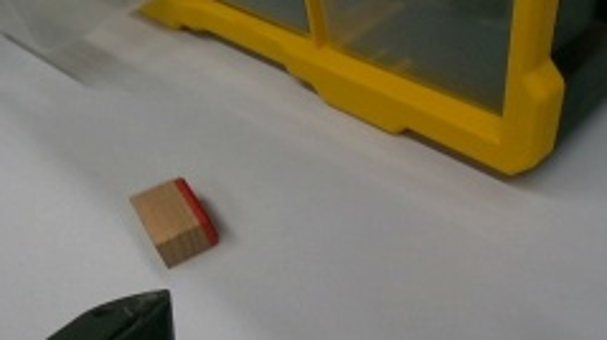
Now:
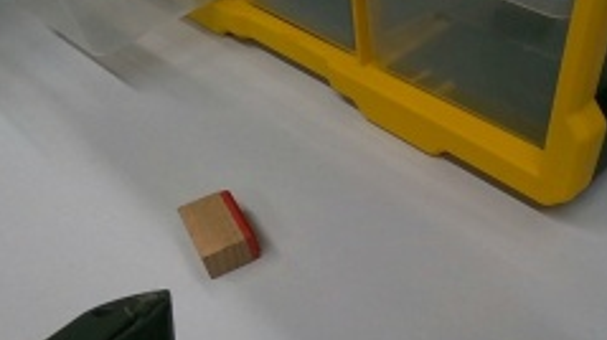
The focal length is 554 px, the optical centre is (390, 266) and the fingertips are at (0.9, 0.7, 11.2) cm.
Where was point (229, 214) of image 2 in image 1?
[184, 201]
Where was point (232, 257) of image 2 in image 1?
[188, 245]
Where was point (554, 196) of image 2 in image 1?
[518, 164]
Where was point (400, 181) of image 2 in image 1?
[361, 161]
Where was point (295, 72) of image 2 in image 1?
[253, 62]
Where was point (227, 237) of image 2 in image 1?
[180, 223]
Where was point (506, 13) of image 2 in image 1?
out of view
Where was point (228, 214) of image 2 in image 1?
[182, 201]
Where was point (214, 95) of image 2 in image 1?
[169, 88]
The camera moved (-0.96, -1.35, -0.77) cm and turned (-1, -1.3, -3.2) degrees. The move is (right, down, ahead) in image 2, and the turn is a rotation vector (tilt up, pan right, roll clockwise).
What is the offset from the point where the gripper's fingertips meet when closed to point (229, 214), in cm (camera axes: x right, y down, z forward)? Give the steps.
In image 1: (184, 201)
Lens distortion: small
Corrected for the turn = (184, 201) rotated by (1, 1.3, 3.2) degrees = (202, 181)
Disparity in y = 181 - 214 = -33 px
Pixels from centre = 181 - 266 = -85 px
Depth = (focal length × move down - pixels from centre × move ahead) / disparity = (554 × (-1.35) - (-85) × (-0.77)) / (-33) = (-747.9 - 65.45) / (-33) = -813.35 / (-33) = 24.6 cm
Right of the camera = (x - centre x) × depth / focal length = (229 - 390) × 24.6 / 554 = -7.1 cm
Down from the camera = (y - centre y) × depth / focal length = (214 - 266) × 24.6 / 554 = -2.3 cm
From the fingertips = (right, down, depth) - fingertips = (-7.1, -2.3, 24.6) - (0.9, 0.7, 11.2) = (-8.0, -3.0, 13.4) cm
Between the fingers? no
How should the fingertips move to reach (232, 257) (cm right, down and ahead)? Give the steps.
In image 1: (188, 245)
Lens distortion: small
Corrected for the turn = (188, 245) rotated by (1, 1.3, 3.2) degrees = (204, 225)
Disparity in y = 225 - 257 = -32 px
Pixels from centre = 225 - 266 = -41 px
Depth = (focal length × move down - pixels from centre × move ahead) / disparity = (554 × (-1.35) - (-41) × (-0.77)) / (-32) = (-747.9 - 31.57) / (-32) = -779.47 / (-32) = 24.4 cm
Right of the camera = (x - centre x) × depth / focal length = (232 - 390) × 24.4 / 554 = -7.0 cm
Down from the camera = (y - centre y) × depth / focal length = (257 - 266) × 24.4 / 554 = -0.4 cm
From the fingertips = (right, down, depth) - fingertips = (-7.0, -0.4, 24.4) - (0.9, 0.7, 11.2) = (-7.9, -1.1, 13.2) cm
Between the fingers? no
